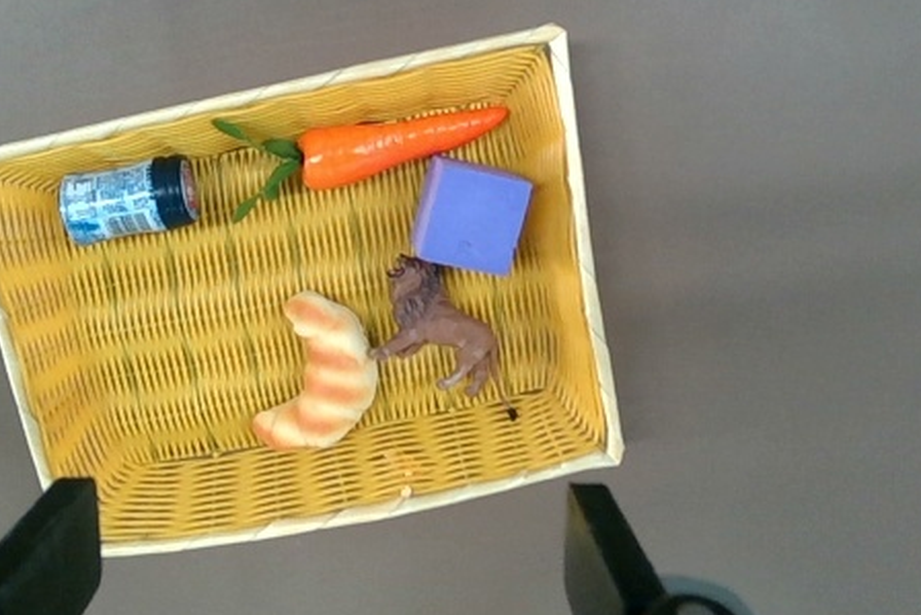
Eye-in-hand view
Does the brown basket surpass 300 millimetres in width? Yes
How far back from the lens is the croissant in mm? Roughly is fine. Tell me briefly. The croissant sits 550 millimetres from the camera.
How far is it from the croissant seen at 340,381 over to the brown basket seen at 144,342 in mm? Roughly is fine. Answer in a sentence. Between the croissant seen at 340,381 and the brown basket seen at 144,342, the distance is 146 millimetres.
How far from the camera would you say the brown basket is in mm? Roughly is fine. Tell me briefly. The camera depth at the brown basket is 573 millimetres.
